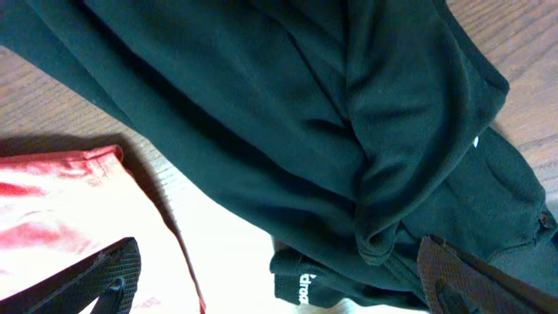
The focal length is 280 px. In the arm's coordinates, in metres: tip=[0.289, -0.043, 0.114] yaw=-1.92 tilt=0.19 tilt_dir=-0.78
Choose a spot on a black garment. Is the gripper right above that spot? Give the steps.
Black garment: pixel (316, 105)
Where the gripper would land: (264, 159)
Error right in the image ≈ 0.038 m
Error up in the image ≈ 0.041 m
Image right, in the arm's axes = (cos(yaw), sin(yaw)) = (cos(-1.92), sin(-1.92)) = (-0.342, -0.940)
Image up, in the arm's axes = (-sin(yaw), cos(yaw)) = (0.940, -0.342)
Move = error right · image right + error up · image up = 0.038 · (-0.342, -0.940) + 0.041 · (0.940, -0.342) = (0.026, -0.050) m
Target = tip + move = (0.289, -0.043) + (0.026, -0.050) = (0.315, -0.093) m
Distance to move = √(0.026² + (-0.050)²) = 0.056 m
Lined up (within 0.02 m)? 0.056 ≥ 0.02, so no
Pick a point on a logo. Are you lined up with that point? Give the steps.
Logo: pixel (305, 282)
Where the gripper would land: (264, 159)
Error right in the image ≈ 0.036 m
Error up in the image ≈ -0.110 m
Image right, in the arm's axes = (cos(yaw), sin(yaw)) = (cos(-1.92), sin(-1.92)) = (-0.342, -0.940)
Image up, in the arm's axes = (-sin(yaw), cos(yaw)) = (0.940, -0.342)
Move = error right · image right + error up · image up = 0.036 · (-0.342, -0.940) + (-0.110) · (0.940, -0.342) = (-0.116, 0.004) m
Target = tip + move = (0.289, -0.043) + (-0.116, 0.004) = (0.173, -0.039) m
Distance to move = √((-0.116)² + 0.004²) = 0.116 m
Lined up (within 0.02 m)? 0.116 ≥ 0.02, so no
